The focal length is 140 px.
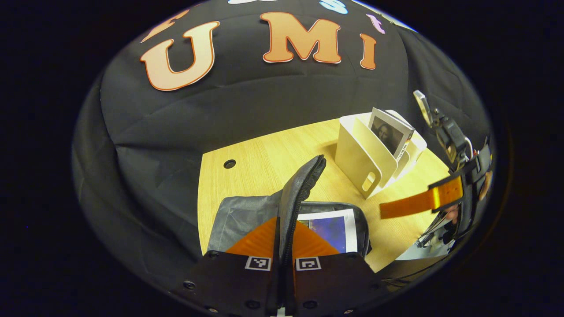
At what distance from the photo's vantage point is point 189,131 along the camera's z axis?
531 mm

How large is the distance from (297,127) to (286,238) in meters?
0.721

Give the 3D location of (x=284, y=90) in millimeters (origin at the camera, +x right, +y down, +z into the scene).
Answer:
(15, -360, 550)

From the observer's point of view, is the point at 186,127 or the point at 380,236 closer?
the point at 380,236

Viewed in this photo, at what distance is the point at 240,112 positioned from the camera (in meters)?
0.567

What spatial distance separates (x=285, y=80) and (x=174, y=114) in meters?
0.506

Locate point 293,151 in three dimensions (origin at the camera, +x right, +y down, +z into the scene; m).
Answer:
(0.053, -0.051, 0.609)

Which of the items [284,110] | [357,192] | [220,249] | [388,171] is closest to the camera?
[220,249]

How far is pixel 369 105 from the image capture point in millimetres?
785

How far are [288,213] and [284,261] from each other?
50 millimetres

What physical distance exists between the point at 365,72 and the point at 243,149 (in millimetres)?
881

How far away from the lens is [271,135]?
2.362 ft

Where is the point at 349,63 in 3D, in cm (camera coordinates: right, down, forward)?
(35.5, -58.5, 49.2)

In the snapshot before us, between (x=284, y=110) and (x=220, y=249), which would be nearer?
(x=220, y=249)

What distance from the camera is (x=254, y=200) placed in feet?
1.311

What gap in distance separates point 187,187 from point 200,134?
37.0 centimetres

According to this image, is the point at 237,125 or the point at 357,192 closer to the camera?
the point at 357,192

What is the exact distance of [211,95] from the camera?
1.494ft

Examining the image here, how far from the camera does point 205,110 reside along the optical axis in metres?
0.495

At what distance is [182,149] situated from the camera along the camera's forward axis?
0.581 metres

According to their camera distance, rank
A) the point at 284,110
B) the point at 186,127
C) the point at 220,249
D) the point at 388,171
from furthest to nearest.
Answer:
1. the point at 284,110
2. the point at 186,127
3. the point at 388,171
4. the point at 220,249

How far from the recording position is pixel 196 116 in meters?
0.498

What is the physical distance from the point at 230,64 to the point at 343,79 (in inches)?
22.28
